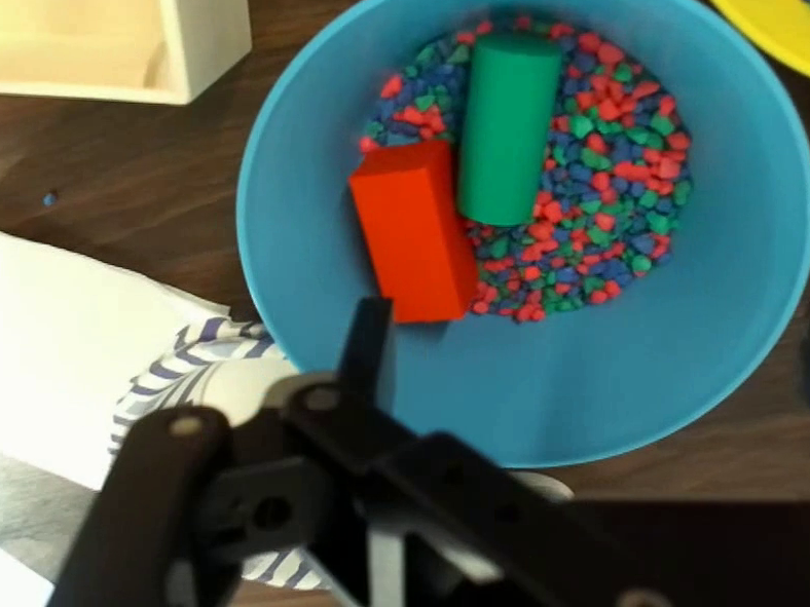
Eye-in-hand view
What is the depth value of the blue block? Not found.
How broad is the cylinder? 0.028 meters.
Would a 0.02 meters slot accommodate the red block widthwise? Nope.
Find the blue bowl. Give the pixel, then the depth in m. (739, 227), 0.249 meters
